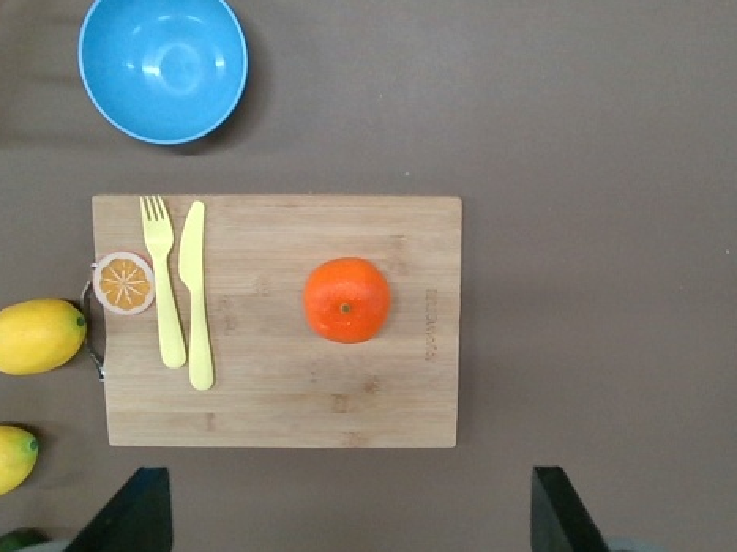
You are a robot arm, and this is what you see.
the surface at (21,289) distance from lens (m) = 0.58
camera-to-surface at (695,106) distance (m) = 0.53
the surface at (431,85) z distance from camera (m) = 0.53
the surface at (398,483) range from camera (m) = 0.60
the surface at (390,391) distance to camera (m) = 0.57
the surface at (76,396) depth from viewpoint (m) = 0.60
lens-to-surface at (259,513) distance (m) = 0.61
